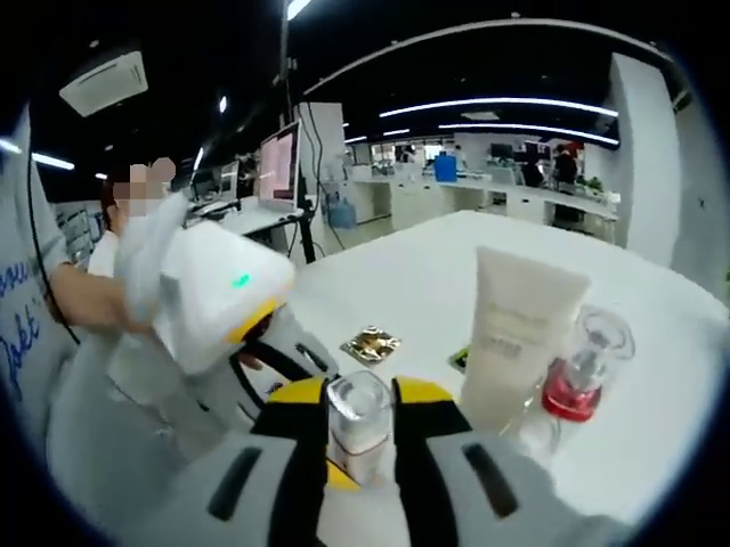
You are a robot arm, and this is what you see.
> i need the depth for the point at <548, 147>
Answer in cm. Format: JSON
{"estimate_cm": 300.5}
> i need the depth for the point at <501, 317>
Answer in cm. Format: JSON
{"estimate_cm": 10.2}
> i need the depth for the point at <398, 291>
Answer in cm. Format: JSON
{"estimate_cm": 44.6}
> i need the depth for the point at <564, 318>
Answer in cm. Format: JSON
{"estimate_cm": 7.9}
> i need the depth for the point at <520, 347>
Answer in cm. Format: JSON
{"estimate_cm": 9.6}
